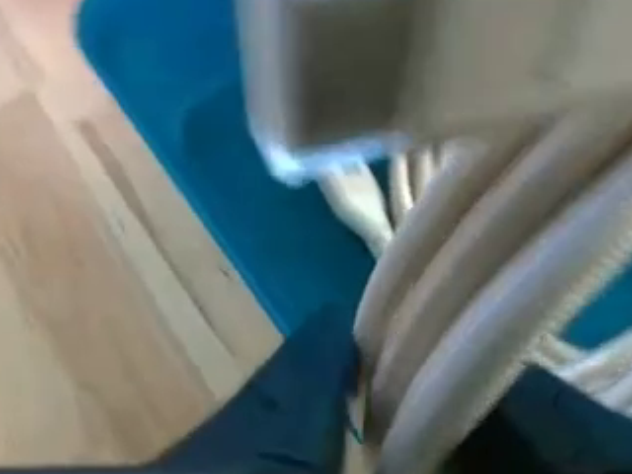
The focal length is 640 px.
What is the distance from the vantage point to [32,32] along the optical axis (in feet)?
0.764

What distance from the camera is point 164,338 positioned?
206 millimetres

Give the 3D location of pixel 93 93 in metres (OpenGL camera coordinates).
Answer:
(-0.079, 0.051, -0.227)

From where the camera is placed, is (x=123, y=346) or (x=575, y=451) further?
(x=123, y=346)

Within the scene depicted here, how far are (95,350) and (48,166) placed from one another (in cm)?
6.6

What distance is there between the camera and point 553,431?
0.207 ft

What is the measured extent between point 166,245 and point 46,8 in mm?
104

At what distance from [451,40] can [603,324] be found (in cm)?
17.6

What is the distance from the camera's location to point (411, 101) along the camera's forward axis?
0.055 metres

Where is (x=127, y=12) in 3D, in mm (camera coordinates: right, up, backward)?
(-49, 58, -164)

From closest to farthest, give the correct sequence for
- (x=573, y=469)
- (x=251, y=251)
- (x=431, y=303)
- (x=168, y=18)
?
(x=573, y=469) → (x=431, y=303) → (x=168, y=18) → (x=251, y=251)

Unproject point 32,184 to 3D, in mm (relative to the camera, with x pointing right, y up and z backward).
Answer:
(-96, 18, -218)

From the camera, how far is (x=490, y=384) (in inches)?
2.80

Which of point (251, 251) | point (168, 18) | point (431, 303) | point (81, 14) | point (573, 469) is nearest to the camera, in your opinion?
point (573, 469)

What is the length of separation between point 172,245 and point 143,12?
0.253ft

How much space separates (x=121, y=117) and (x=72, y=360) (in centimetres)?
8.4

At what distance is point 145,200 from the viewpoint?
217 millimetres

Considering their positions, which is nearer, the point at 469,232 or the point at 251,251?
the point at 469,232

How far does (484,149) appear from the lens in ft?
0.227

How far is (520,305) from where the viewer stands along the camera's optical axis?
2.65 inches

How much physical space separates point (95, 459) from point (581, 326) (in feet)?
0.511

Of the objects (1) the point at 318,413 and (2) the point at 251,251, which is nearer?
(1) the point at 318,413

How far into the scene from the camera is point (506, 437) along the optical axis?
6.6 cm
